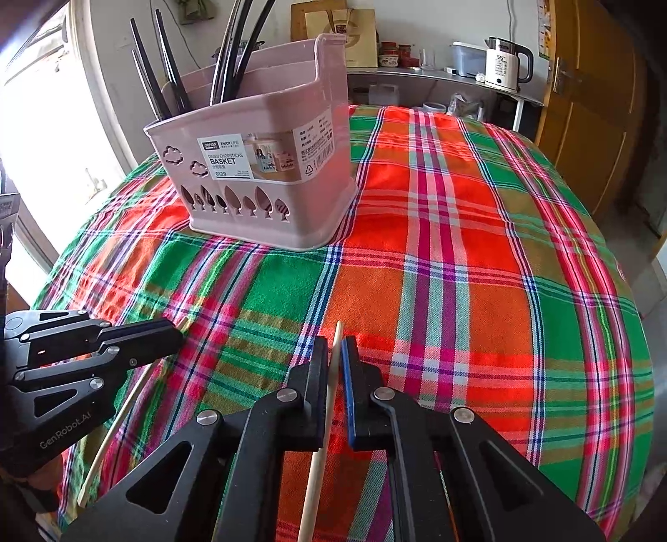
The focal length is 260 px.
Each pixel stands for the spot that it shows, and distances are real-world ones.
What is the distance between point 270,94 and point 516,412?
0.660 ft

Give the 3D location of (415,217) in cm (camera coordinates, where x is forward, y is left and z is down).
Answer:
(18.7, -6.5, -4.9)

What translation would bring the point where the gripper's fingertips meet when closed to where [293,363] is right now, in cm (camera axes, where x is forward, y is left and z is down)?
(0.1, 2.1, 0.8)

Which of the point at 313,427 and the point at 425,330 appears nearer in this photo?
the point at 313,427

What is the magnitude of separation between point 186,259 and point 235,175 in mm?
87

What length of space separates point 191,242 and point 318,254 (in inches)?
4.61

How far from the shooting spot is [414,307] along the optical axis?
141 millimetres

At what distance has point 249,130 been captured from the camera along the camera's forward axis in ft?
0.383

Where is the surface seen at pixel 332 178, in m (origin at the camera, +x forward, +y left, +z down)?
(0.168, -0.001, -0.070)

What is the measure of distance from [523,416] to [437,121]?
42.3cm

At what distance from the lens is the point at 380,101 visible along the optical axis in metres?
1.081

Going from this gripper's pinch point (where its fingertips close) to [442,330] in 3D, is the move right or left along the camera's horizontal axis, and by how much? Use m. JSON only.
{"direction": "right", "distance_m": 0.060}

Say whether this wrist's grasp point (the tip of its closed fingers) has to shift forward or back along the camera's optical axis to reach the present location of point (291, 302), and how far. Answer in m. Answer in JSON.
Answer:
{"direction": "forward", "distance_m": 0.024}

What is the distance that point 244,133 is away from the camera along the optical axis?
119 millimetres

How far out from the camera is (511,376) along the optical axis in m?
0.106

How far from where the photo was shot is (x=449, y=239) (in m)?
0.169

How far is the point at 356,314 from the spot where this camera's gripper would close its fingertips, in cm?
2.6

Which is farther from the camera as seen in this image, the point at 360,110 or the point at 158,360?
the point at 360,110

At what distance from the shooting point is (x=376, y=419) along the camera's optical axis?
72mm

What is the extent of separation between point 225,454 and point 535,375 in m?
0.153

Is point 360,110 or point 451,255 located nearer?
point 451,255

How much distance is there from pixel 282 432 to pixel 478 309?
12.5 centimetres

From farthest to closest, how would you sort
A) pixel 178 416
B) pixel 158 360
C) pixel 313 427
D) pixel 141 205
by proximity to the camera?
pixel 141 205 > pixel 158 360 > pixel 178 416 > pixel 313 427

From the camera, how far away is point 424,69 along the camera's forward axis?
84.9 cm

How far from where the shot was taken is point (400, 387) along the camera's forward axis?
116 millimetres

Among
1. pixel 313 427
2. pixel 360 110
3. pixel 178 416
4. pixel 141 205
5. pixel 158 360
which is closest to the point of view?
pixel 313 427

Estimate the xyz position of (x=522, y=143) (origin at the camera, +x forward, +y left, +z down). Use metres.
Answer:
(0.294, -0.319, -0.229)
